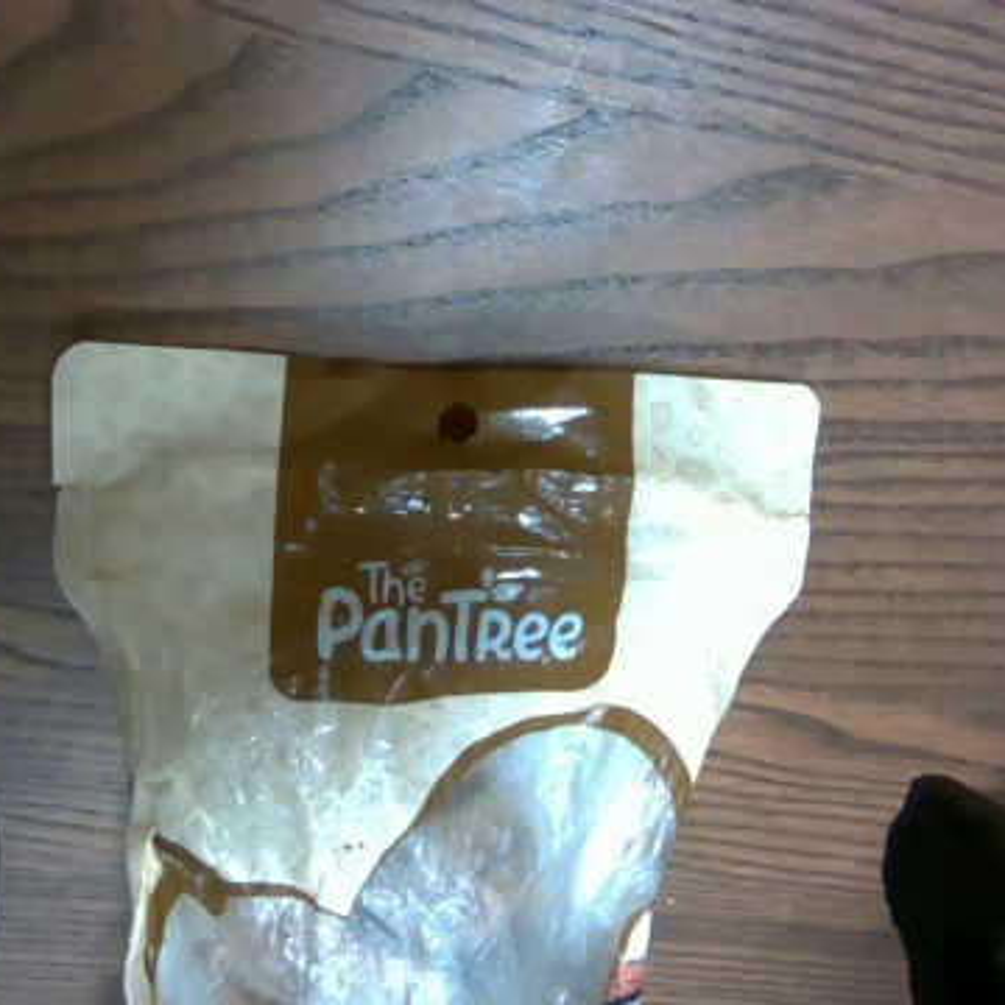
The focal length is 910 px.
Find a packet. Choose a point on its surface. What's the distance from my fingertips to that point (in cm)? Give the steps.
Where the fingertips would meet: at (403, 824), depth ~ 9.5 cm
Packet: at (428, 576), depth ~ 17.3 cm
Ahead = object depth - fingertip depth = 17.3 - 9.5 = 7.8 cm
Right of the fingertips ~ 0.4 cm
Down from the fingertips ~ -2.0 cm
Straight-line distance = sqrt(ahead**2 + right**2 + down**2) = sqrt(7.8**2 + 0.4**2 + (-2.0)**2) = 8.1 cm
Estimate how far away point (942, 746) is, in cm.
23.9
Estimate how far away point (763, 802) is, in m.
0.238
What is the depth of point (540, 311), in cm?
18.7
